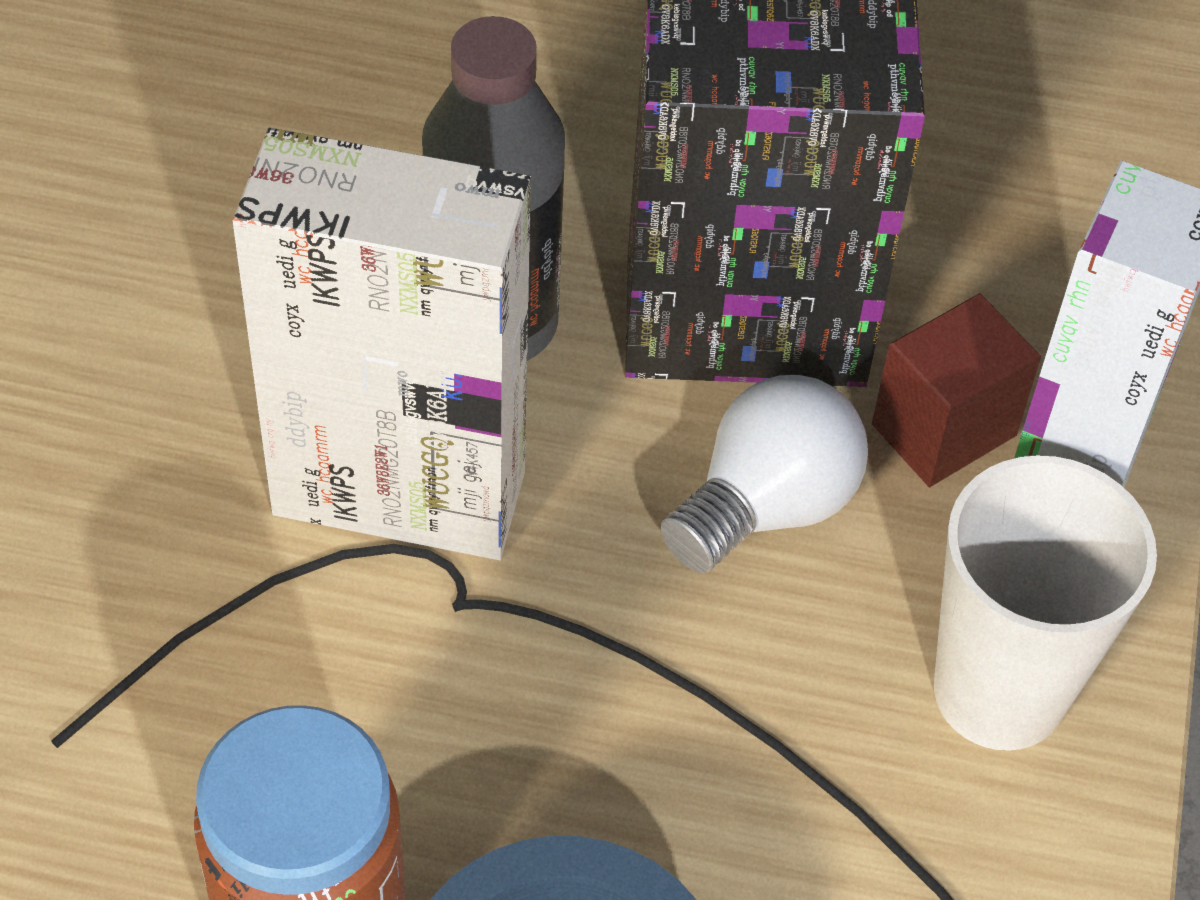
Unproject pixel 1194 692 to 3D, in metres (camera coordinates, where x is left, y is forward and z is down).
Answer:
(-0.438, 1.822, 0.179)

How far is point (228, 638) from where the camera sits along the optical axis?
2.960 ft

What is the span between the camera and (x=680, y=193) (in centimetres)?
88.1

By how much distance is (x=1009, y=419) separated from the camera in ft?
3.110

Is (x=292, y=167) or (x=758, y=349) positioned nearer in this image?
(x=292, y=167)

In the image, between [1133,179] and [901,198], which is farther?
[901,198]

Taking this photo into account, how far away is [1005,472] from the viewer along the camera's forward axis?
0.834m

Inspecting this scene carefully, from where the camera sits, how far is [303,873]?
71.3 centimetres

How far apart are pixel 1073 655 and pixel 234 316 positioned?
36.7cm

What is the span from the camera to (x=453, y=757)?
87.8cm

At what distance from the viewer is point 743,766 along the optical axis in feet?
2.889

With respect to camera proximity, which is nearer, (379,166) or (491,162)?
(379,166)

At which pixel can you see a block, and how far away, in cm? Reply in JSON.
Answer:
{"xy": [954, 389], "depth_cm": 91.0}

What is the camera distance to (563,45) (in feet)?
3.524

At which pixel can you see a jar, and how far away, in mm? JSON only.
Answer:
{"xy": [298, 811], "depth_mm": 723}

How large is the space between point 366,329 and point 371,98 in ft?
0.842

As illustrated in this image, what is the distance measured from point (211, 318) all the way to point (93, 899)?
0.820ft

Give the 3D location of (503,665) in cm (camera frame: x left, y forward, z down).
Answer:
(3.5, 90.0, 7.9)

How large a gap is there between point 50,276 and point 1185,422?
1.495 ft
